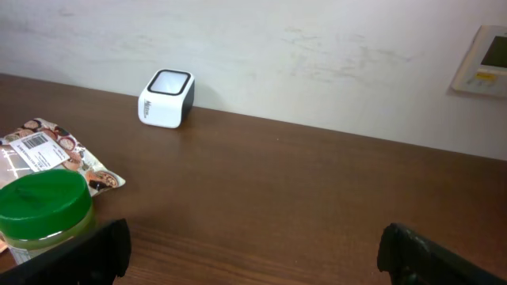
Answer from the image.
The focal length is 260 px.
toward the white barcode label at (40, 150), the camera-relative depth direction for the ribbed green lid: farther
From the camera's view, the hand is located, with respect to the white barcode label, on the right.
The sideways direction that takes the gripper toward the ribbed green lid is left.
the on-screen vertical direction for getting the ribbed green lid to the white barcode label is up
